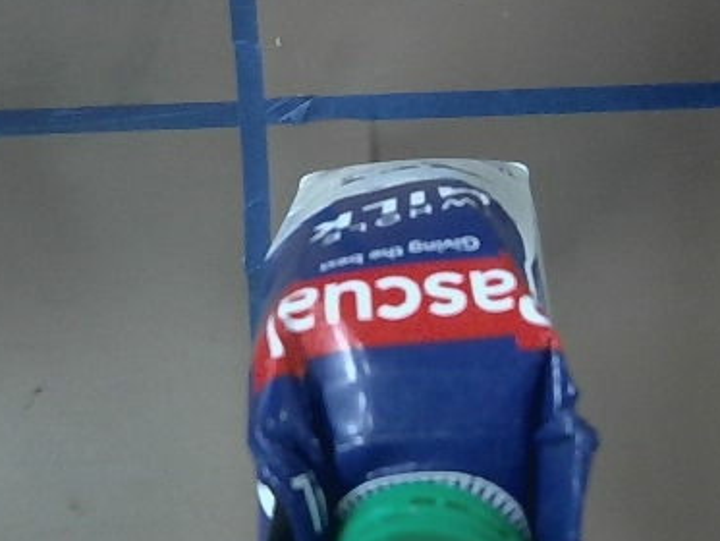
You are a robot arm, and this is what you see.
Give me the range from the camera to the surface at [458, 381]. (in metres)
0.139

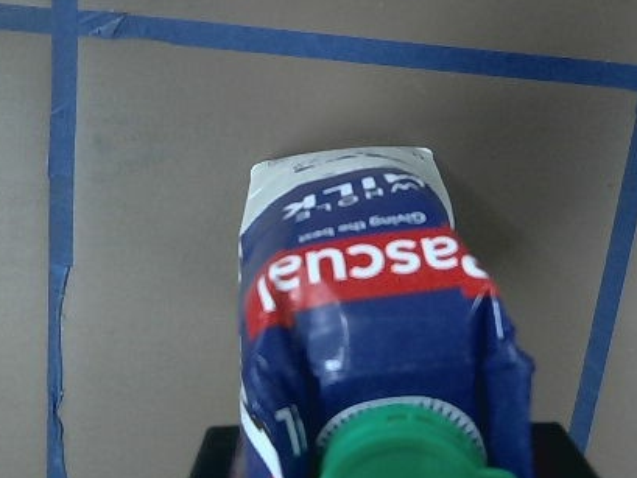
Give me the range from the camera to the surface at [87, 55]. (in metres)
0.280

